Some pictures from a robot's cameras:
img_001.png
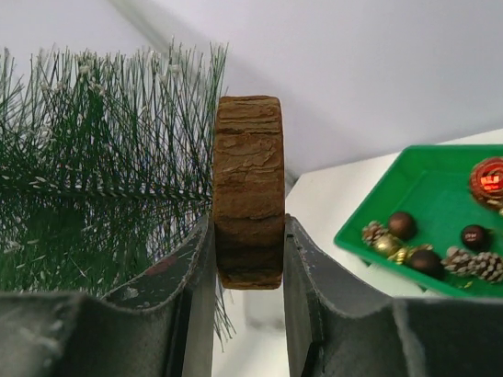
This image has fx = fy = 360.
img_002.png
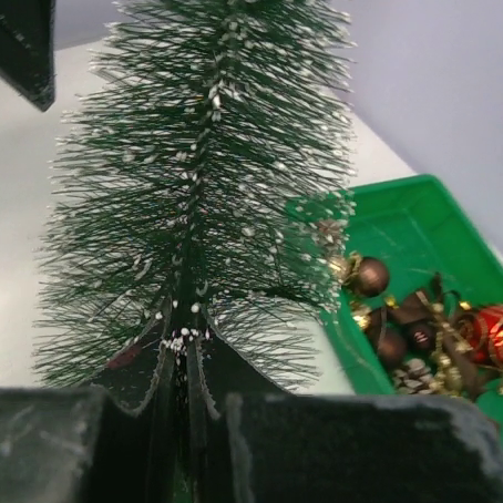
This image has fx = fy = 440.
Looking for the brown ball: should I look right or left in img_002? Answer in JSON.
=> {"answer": "right"}
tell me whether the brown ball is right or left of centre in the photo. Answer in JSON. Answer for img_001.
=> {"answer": "right"}
